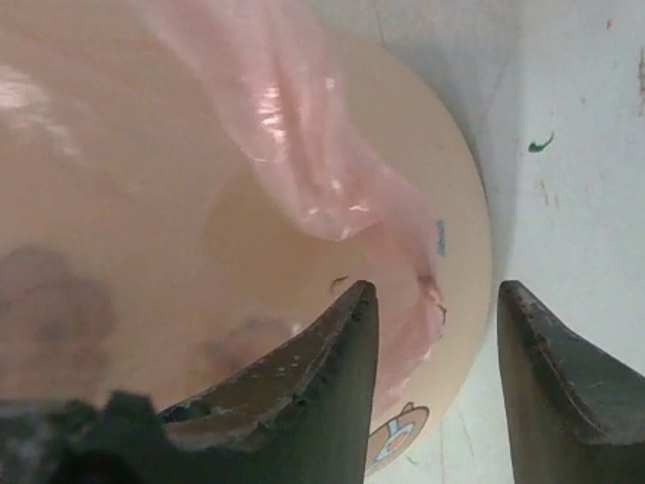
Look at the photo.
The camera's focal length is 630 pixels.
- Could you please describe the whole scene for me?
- A beige object with a rounded edge rests on a pale, marked surface, with crumpled, shiny, translucent pink material lying over it. Part of a small cartoon-like print shows near the object's lower edge. Two dark gripper fingers reach in from the bottom of the view.
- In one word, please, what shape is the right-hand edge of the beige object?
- Curved
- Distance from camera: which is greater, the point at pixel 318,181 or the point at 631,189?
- the point at 631,189
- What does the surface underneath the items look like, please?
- It is a pale, whitish surface with a few small marks and scuffs.
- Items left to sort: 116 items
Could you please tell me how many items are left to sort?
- There are 116 items left to sort.
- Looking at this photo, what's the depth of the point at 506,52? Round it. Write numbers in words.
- ten inches
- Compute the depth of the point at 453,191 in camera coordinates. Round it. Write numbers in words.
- nine inches
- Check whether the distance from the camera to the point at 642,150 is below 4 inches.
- no
